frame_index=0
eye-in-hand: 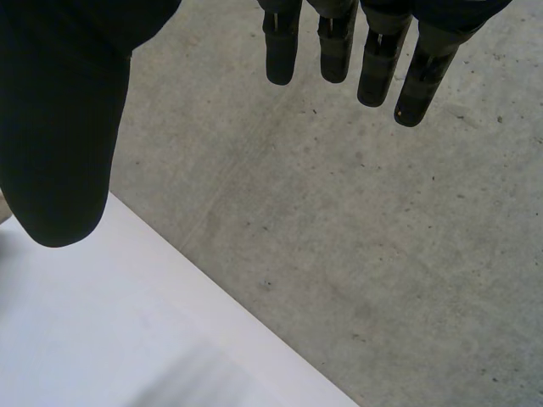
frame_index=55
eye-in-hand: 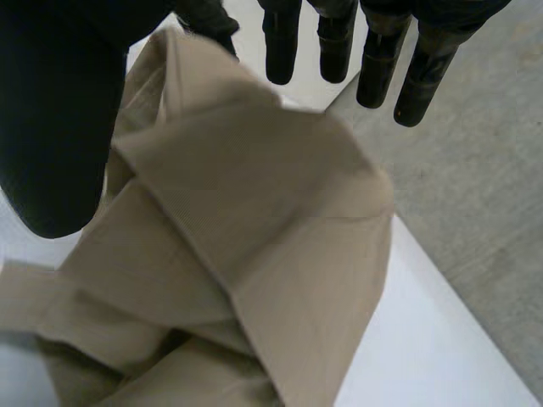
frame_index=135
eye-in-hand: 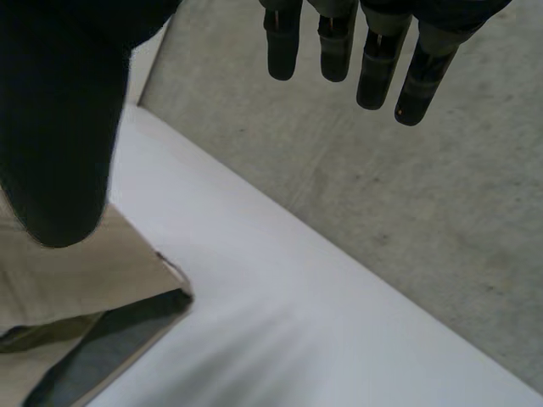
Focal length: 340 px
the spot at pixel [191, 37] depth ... 899 millimeters.
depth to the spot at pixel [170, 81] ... 942 millimeters.
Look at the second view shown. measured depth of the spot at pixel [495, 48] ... 708 millimeters.
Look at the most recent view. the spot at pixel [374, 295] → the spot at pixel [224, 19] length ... 743 millimeters.
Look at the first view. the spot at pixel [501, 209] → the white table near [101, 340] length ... 677 millimeters.
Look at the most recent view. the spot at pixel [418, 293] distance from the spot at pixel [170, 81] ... 825 millimeters.
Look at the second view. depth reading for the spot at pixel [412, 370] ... 360 millimeters.
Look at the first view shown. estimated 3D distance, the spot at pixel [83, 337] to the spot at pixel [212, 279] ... 358 millimeters.
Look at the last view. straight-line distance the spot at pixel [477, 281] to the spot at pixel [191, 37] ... 886 millimeters.
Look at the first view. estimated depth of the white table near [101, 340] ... 420 millimeters.
